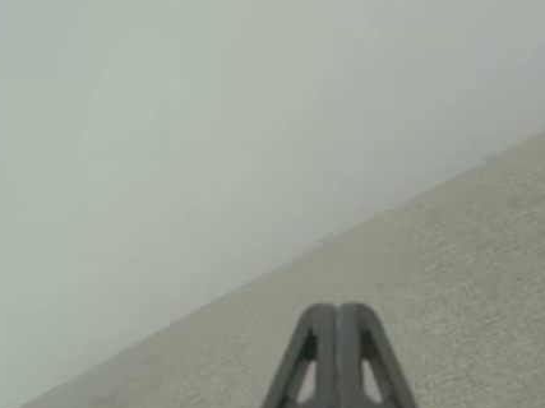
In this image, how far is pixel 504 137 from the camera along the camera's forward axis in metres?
0.612

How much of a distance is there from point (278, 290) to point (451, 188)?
15.6cm

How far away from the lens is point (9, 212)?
0.761 meters

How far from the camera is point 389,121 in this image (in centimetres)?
62.6

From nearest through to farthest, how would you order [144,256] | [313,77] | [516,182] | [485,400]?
[485,400] < [516,182] < [313,77] < [144,256]

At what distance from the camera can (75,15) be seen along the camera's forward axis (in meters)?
0.635

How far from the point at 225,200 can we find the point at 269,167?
67 mm

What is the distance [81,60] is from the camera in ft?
2.150

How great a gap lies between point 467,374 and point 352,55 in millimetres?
388

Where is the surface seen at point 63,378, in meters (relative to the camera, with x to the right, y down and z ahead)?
(-0.296, 0.246, 0.892)

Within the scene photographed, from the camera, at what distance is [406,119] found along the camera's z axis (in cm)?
62.1

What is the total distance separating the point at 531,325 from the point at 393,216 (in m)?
0.208

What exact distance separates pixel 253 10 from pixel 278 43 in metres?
0.036

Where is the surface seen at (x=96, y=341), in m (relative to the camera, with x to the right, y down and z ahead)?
(-0.233, 0.182, 0.841)

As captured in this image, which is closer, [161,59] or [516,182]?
[516,182]

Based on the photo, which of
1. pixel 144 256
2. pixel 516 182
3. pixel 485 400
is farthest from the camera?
pixel 144 256

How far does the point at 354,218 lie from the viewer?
2.249 ft

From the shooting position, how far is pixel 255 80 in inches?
24.87

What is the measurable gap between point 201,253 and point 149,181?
0.329ft

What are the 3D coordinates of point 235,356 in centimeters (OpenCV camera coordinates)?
(-2.7, 10.9, 44.5)

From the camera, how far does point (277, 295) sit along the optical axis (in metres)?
0.490

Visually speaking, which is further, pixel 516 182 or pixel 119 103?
pixel 119 103

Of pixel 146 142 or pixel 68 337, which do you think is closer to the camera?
pixel 146 142
